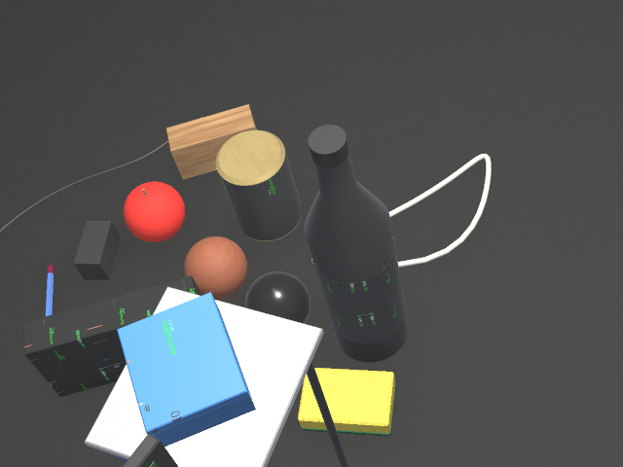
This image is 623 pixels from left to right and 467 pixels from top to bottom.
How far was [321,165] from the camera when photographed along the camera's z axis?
776 millimetres

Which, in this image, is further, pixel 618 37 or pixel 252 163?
pixel 618 37

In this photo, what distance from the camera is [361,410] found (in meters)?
0.934

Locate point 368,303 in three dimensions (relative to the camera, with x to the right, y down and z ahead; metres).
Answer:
(0.052, 0.063, 0.900)

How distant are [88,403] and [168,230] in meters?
0.205

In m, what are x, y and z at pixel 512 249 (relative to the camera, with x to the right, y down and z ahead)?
(0.211, 0.017, 1.040)

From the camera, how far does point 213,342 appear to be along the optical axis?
647mm

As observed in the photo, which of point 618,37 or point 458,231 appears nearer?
point 458,231

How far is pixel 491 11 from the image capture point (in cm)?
124.6

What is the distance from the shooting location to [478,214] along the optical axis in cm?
106.5

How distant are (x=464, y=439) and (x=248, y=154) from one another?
360mm

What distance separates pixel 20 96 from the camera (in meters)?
1.298

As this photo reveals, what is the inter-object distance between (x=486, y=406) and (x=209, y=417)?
0.392m

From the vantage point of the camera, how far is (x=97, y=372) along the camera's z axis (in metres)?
1.004

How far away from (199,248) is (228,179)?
0.078 meters

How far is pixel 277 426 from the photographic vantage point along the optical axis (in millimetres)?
636
